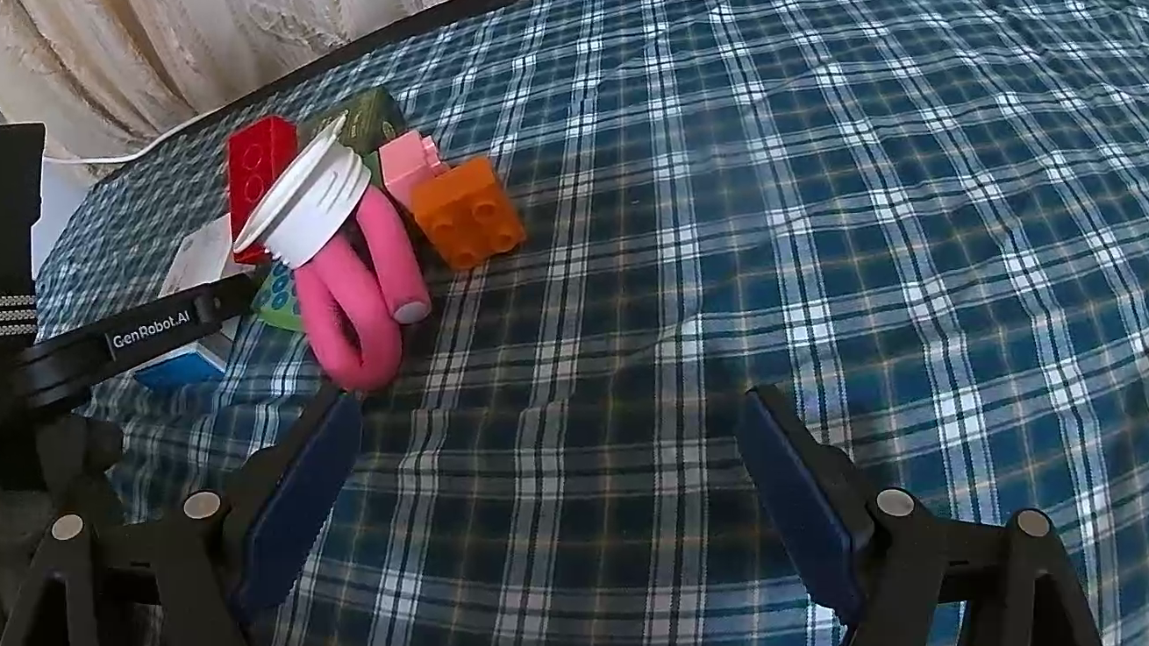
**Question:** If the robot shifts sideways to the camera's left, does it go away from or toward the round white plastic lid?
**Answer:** toward

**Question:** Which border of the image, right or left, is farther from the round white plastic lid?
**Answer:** right

